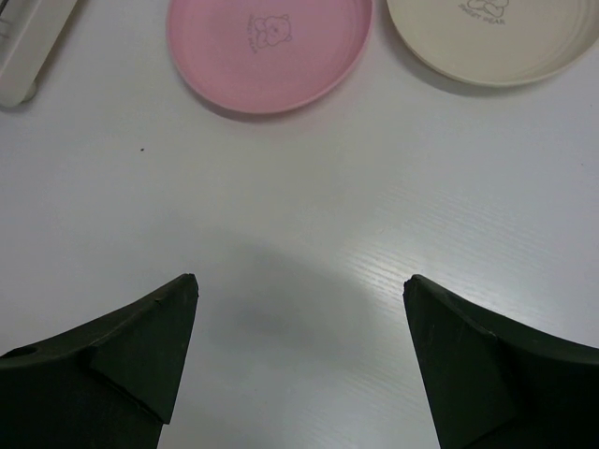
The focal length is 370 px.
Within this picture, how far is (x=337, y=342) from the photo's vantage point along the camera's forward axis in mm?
315

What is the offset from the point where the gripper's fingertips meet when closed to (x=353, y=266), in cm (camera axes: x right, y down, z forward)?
(4.4, 1.1, 17.4)

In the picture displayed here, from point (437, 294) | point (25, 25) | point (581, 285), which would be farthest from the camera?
point (25, 25)

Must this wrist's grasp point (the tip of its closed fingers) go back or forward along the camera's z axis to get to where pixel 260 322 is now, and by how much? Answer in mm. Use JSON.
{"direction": "forward", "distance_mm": 176}

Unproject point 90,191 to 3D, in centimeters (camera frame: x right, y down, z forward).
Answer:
(-21.4, -3.8, 36.2)

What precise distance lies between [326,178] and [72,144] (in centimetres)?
26.2

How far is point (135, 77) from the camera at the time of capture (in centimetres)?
37.5

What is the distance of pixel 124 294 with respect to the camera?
1.123 feet

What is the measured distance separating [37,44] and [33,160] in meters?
0.113

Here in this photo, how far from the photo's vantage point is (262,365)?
1.046 ft

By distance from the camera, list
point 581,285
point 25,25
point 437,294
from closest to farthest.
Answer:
point 437,294
point 581,285
point 25,25

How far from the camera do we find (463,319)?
0.310 ft

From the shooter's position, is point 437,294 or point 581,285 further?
point 581,285

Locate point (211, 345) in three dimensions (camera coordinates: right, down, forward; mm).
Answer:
(-85, 104, 326)

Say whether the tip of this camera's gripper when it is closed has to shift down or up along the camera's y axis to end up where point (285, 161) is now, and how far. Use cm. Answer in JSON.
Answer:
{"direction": "up", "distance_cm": 8.5}

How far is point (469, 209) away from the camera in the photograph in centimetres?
31.9

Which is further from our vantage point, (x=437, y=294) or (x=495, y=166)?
(x=495, y=166)

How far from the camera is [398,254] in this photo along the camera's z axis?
320mm

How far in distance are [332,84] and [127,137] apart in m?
0.209

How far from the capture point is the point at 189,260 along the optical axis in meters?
0.340

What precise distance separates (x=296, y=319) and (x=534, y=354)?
10.41 inches

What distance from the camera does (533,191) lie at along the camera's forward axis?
1.036 ft

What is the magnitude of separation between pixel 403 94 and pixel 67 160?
1.110ft

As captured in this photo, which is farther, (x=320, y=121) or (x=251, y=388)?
(x=320, y=121)

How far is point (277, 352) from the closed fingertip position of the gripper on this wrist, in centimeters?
19.2

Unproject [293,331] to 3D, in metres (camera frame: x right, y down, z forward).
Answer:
(-0.011, 0.089, 0.320)

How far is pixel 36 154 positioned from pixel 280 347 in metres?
0.316
